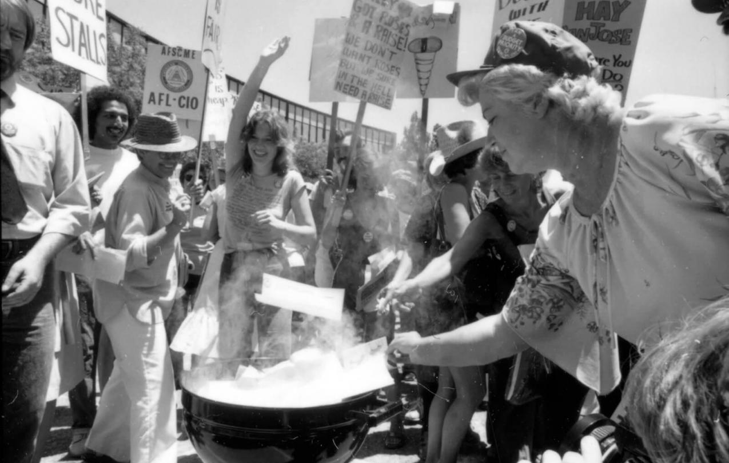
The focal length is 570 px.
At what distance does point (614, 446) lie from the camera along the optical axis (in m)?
0.99

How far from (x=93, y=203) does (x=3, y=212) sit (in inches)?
53.1

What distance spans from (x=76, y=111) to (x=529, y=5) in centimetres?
273

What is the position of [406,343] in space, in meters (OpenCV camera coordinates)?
(0.13, 0.36, 1.83)

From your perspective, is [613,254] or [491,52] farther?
[491,52]

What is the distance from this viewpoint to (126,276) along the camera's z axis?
2.86 metres

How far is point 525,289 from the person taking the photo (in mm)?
1682

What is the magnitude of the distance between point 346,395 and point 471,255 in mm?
903

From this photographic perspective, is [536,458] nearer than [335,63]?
Yes

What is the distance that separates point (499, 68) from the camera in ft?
5.03

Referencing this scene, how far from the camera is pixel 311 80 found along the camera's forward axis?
4.07 m

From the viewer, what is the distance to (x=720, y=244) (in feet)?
3.87

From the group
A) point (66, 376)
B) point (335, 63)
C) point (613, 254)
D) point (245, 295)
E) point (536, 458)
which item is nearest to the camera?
point (613, 254)

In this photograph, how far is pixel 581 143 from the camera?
58.3 inches

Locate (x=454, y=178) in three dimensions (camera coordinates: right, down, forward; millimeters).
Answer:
(495, -293, 3137)

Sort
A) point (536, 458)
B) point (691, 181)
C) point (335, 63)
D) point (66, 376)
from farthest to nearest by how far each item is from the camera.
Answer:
point (335, 63) → point (536, 458) → point (66, 376) → point (691, 181)

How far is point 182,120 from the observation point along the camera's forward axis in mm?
5008

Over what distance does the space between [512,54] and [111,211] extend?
2.24 metres

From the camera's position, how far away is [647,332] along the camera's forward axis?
130 cm

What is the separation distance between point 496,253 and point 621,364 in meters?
0.71

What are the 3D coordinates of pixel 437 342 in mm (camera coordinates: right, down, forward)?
(223, 337, 1744)

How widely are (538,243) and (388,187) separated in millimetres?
2387
